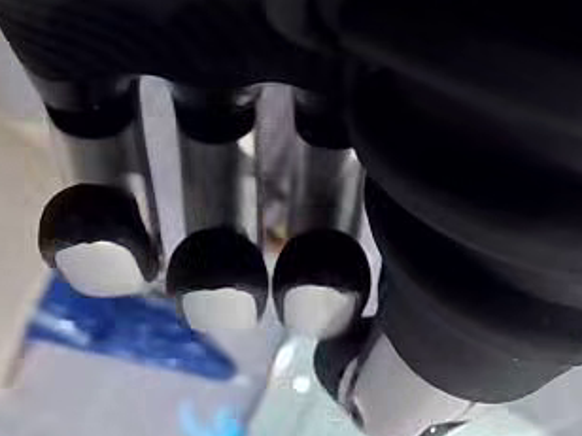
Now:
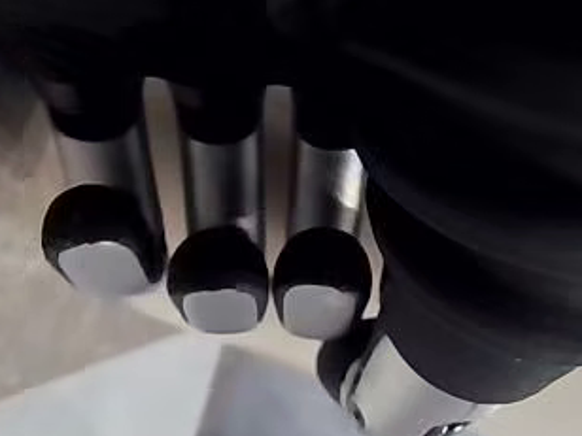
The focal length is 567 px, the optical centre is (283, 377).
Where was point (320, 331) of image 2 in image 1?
on the gripper
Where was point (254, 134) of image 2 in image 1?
on the gripper
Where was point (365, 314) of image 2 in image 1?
on the gripper
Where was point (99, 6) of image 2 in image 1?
on the gripper
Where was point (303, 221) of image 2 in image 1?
on the gripper
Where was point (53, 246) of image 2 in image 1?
on the gripper
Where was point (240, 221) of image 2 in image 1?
on the gripper
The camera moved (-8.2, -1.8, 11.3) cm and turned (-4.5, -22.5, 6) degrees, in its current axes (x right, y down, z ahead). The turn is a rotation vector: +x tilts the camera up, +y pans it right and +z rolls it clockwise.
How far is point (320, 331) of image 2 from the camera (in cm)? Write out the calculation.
In image 1: it moves with the camera, so can't triangulate
Depth ~ 10.9 cm
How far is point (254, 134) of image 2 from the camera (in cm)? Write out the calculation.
In image 1: it moves with the camera, so can't triangulate
Depth ~ 10.3 cm
